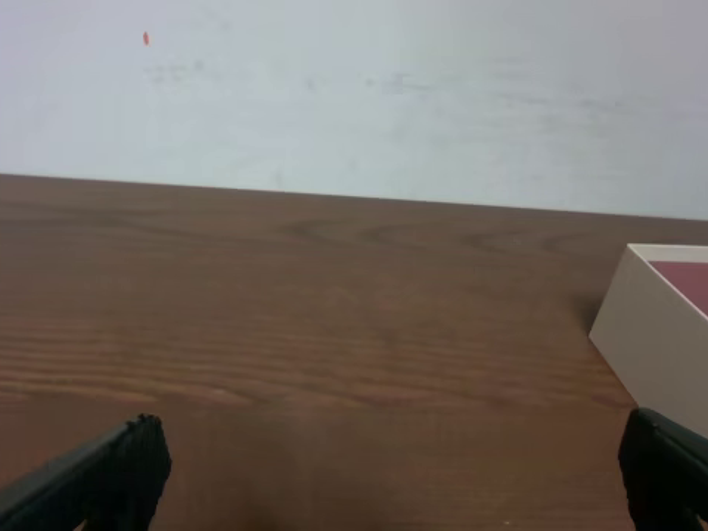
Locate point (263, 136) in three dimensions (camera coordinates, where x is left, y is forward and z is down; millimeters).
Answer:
(107, 577, -153)

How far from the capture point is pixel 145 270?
0.439 metres

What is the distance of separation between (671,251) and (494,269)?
0.165 m

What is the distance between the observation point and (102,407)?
1.005 feet

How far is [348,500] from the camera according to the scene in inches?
10.36

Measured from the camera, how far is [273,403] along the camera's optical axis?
12.52 inches

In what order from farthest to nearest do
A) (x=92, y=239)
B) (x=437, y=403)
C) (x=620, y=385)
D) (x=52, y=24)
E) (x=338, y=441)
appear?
(x=52, y=24) > (x=92, y=239) > (x=620, y=385) > (x=437, y=403) > (x=338, y=441)

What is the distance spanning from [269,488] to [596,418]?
22.4 centimetres

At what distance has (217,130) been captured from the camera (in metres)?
0.574

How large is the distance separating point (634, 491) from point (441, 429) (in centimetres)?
23.7

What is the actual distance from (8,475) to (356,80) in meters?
0.465

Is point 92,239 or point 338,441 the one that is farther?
point 92,239

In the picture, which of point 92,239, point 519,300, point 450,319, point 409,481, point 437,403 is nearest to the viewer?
point 409,481

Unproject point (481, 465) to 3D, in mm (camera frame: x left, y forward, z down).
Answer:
(-78, 287, 122)

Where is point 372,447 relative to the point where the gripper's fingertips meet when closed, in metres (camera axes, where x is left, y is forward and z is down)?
(-0.007, 0.198, 0.078)

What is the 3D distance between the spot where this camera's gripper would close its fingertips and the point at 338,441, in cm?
21.5

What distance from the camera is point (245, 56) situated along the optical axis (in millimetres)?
532

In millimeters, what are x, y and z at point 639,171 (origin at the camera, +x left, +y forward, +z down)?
(-375, 604, -123)

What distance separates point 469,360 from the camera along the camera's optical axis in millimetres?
365

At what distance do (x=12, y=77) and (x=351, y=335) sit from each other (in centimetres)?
48.3

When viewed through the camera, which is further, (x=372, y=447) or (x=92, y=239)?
(x=92, y=239)

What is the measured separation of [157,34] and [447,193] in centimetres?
37.8

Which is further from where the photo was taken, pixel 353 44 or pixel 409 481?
pixel 353 44

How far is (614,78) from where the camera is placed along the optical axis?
0.542 m

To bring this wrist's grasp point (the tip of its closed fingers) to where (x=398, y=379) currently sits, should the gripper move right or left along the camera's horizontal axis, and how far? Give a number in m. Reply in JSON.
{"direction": "right", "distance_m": 0.028}

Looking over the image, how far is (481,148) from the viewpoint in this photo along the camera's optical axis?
0.585 m

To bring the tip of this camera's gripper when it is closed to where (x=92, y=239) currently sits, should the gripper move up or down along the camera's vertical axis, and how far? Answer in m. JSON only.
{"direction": "up", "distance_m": 0.059}
